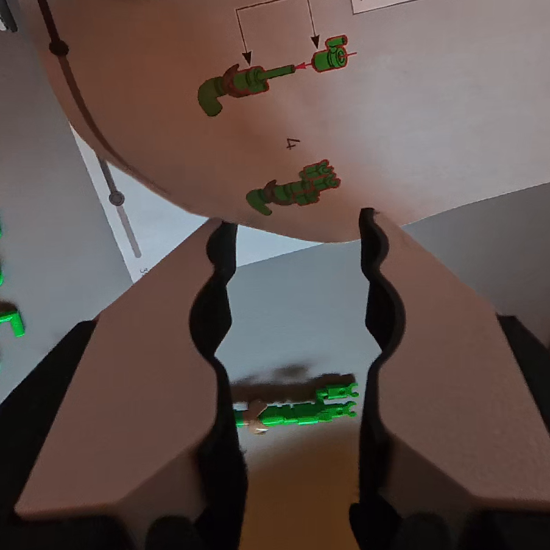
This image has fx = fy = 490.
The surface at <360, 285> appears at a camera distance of 193 millimeters.
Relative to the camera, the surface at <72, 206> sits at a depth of 168 millimeters.
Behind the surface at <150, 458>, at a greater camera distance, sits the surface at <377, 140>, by 100 millimeters.
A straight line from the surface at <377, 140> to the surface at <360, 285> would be 57 millimeters long.
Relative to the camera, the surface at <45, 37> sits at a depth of 147 millimeters.
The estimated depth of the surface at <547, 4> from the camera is 159 millimeters.
